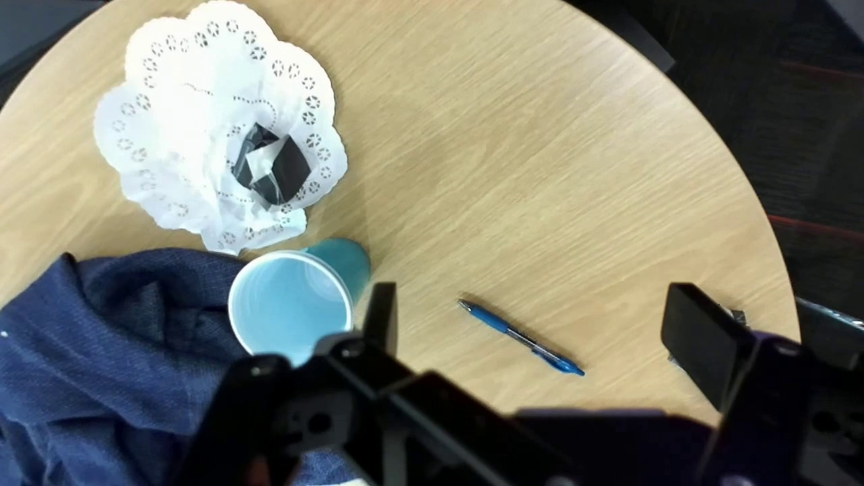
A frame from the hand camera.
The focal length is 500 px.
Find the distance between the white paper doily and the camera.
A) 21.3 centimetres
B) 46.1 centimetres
B

